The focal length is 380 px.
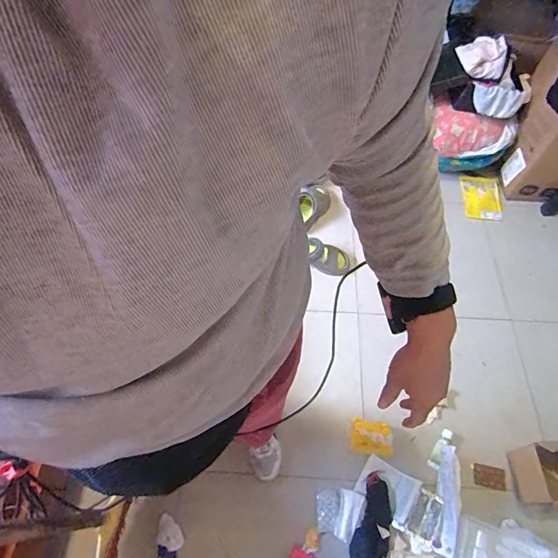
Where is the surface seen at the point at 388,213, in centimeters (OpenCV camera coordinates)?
(10.8, -6.5, 38.1)

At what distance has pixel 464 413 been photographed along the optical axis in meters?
1.37

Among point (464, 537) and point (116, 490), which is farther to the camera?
point (464, 537)

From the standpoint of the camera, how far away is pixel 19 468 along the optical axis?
0.57 metres

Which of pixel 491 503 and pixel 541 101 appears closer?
pixel 491 503

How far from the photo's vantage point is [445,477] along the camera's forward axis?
121.4 centimetres

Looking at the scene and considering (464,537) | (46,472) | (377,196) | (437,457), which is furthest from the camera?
(437,457)

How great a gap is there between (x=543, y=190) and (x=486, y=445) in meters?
1.19

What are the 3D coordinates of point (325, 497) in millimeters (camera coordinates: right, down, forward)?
(148, 695, 1220)

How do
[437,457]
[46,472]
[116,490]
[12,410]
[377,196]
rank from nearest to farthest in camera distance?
[12,410], [377,196], [116,490], [46,472], [437,457]

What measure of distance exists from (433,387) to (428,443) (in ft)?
3.27

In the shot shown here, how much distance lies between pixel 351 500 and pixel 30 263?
1326 millimetres

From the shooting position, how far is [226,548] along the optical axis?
1172mm

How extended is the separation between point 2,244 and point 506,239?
2107mm

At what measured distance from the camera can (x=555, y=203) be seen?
1.77 meters

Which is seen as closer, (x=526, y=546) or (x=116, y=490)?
(x=116, y=490)

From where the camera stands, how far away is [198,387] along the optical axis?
28.3cm

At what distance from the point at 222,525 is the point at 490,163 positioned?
183.8cm

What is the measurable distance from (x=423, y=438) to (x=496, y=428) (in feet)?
0.86

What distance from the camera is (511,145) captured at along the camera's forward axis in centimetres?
171.8

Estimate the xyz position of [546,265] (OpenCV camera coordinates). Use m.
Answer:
(1.221, -0.063, 1.752)

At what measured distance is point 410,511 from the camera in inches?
46.33

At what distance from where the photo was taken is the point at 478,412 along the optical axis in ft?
4.47
